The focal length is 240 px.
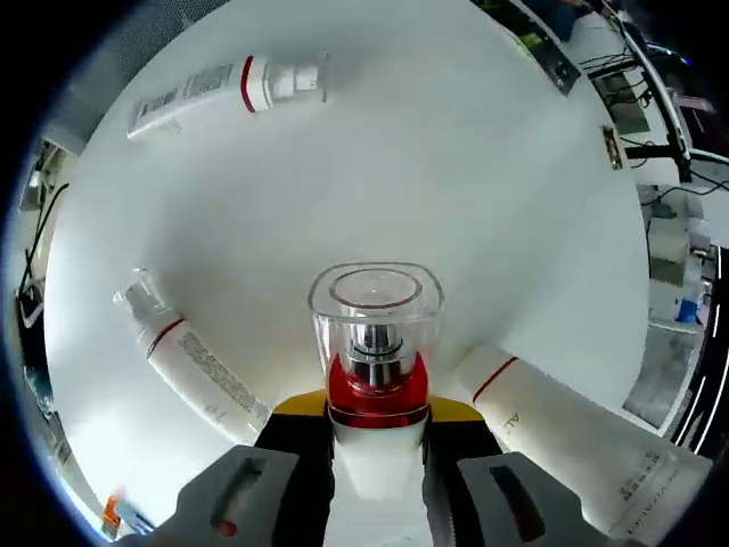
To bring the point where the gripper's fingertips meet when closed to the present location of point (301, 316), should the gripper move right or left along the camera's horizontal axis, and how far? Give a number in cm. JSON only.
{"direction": "left", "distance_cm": 5.3}

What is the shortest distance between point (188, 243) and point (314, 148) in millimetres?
86

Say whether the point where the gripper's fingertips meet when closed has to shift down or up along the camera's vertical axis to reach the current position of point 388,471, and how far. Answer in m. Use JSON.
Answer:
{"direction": "down", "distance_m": 0.025}

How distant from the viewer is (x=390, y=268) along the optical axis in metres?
0.129

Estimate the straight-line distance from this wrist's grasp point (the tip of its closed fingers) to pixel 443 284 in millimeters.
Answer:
63

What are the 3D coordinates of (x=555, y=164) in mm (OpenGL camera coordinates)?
(146, 101, -142)

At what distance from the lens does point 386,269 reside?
0.420 feet

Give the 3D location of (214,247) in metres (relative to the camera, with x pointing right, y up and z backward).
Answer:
(-0.087, 0.020, -0.105)

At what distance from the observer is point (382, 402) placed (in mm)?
74

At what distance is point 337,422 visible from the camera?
0.251 feet

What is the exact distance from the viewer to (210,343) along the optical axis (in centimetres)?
11.4

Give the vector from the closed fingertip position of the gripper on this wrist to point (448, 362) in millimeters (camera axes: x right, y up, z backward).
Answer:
(35, 3, -25)

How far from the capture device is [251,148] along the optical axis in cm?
9.8

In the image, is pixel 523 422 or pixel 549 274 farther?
pixel 549 274

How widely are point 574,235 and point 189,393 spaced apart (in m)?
0.302

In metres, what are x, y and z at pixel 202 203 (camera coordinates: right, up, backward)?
(-0.095, 0.044, -0.098)

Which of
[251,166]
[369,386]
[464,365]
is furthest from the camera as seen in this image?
[464,365]

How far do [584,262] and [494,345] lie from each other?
138 mm

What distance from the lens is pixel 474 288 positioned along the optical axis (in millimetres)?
145

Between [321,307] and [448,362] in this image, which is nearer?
[321,307]

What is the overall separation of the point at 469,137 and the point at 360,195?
0.081 meters

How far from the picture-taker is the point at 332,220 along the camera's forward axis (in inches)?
4.61

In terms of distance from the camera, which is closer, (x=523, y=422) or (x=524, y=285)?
(x=523, y=422)

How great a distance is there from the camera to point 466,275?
0.142 m

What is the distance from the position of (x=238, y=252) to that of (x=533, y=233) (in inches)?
7.55

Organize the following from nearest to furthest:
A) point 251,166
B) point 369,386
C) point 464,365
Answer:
point 369,386 < point 251,166 < point 464,365

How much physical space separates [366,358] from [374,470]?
0.187 feet
